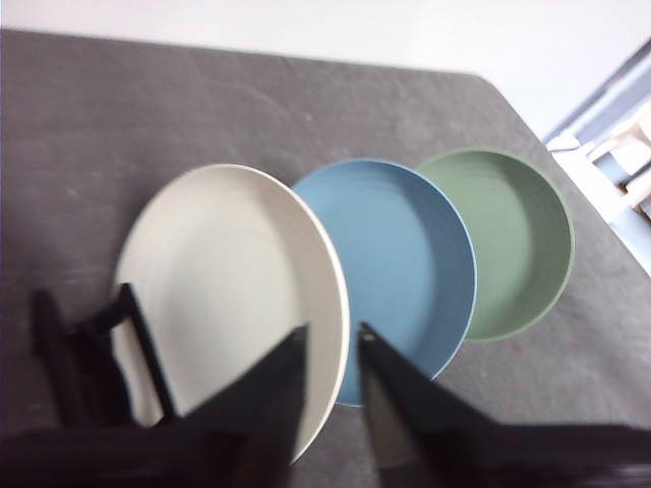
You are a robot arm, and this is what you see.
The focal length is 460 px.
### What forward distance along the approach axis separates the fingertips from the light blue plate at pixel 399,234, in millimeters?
263 mm

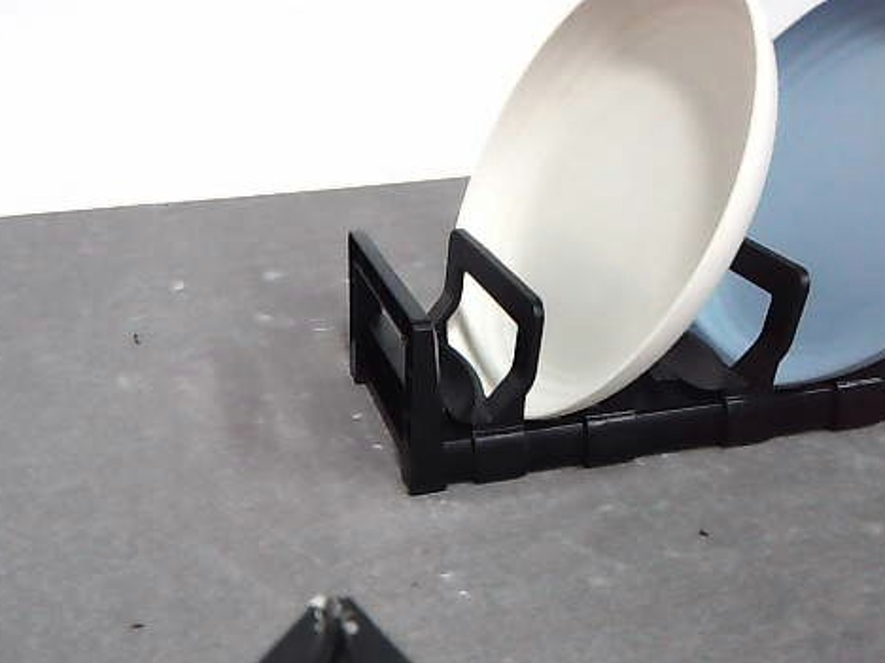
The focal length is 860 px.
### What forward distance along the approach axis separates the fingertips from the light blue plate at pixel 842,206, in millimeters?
317 mm

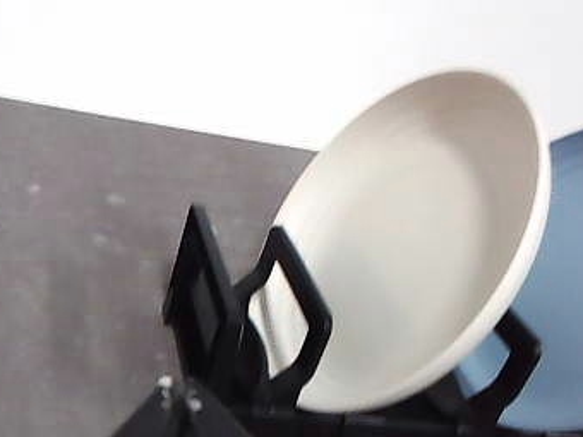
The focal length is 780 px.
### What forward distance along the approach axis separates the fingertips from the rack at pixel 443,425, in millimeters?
262 mm

